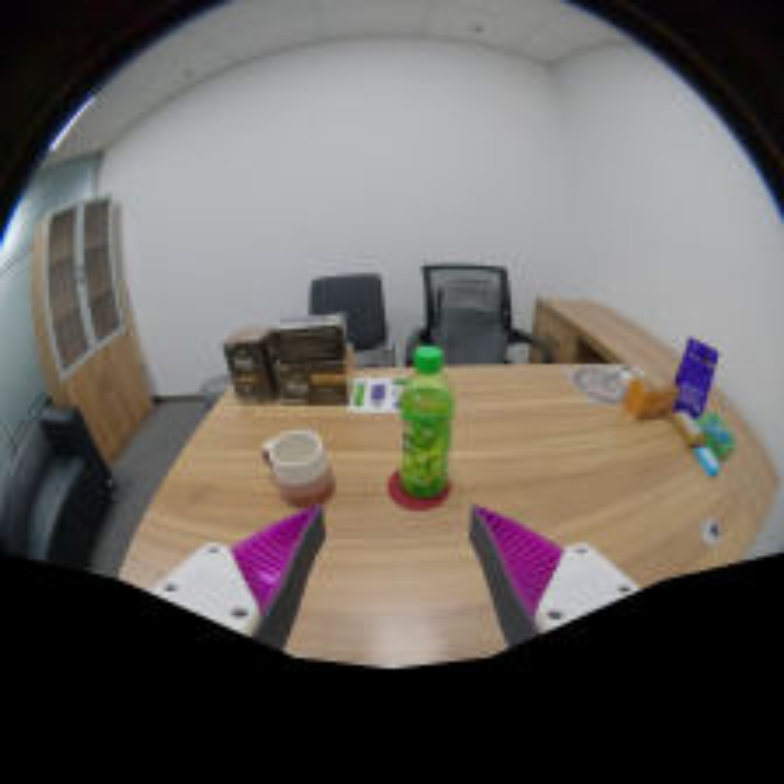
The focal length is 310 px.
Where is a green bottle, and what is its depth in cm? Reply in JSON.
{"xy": [428, 397], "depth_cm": 33.0}
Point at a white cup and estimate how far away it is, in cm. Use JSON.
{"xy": [299, 467], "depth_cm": 35.5}
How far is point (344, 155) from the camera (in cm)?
130.3
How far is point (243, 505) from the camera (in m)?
0.387
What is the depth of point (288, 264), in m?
1.621
